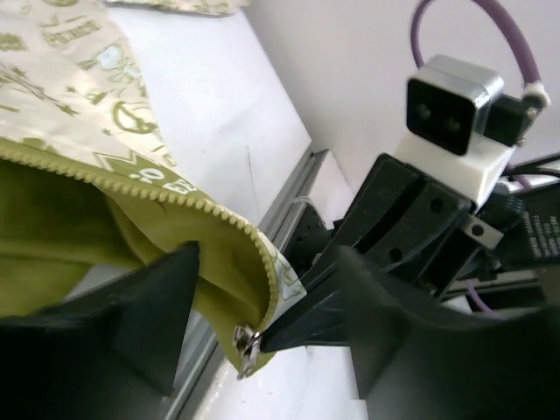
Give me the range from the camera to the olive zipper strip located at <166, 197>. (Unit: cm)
11.5 centimetres or so.
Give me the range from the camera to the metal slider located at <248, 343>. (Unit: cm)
16.7 centimetres or so.
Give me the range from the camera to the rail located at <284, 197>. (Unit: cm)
55.6 centimetres or so.
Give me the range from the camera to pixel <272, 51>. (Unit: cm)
65.9 centimetres or so.
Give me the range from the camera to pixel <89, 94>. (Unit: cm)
28.3 centimetres or so.
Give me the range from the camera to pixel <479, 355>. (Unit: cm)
4.8 centimetres or so.
